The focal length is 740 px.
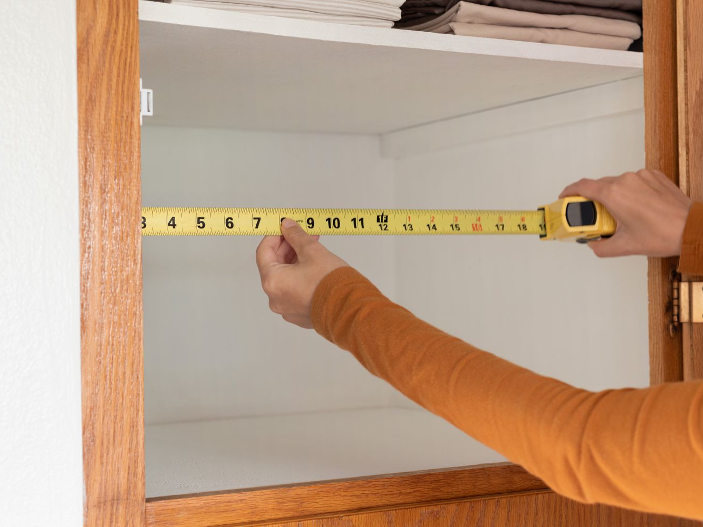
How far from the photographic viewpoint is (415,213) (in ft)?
3.36

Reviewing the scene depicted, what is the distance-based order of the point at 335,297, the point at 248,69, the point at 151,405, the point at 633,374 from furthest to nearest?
the point at 151,405 → the point at 633,374 → the point at 248,69 → the point at 335,297

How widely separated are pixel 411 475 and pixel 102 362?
1.31 ft

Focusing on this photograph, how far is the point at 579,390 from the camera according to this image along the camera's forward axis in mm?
625

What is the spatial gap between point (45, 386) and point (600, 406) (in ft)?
1.73

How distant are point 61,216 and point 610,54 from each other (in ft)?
2.76

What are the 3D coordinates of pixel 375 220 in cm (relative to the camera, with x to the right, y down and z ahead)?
(3, -6, 99)

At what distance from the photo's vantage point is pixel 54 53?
0.75 meters

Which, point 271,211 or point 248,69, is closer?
point 271,211

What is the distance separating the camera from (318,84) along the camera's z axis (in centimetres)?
123

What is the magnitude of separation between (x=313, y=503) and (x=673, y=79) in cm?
74

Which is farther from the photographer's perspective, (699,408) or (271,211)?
(271,211)

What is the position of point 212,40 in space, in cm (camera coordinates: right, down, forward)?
(-18, -28, 94)

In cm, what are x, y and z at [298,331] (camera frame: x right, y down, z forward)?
(-13, 17, 183)

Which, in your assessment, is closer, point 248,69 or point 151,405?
point 248,69

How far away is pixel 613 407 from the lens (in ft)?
1.94

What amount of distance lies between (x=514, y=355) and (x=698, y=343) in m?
0.66

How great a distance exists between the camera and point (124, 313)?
2.54ft

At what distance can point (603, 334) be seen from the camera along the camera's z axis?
1434 mm

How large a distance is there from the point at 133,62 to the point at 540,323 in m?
1.07

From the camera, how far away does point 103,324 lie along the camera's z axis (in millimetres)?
764

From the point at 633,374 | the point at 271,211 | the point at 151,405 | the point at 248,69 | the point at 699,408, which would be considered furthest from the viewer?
the point at 151,405

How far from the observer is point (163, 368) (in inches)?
67.3
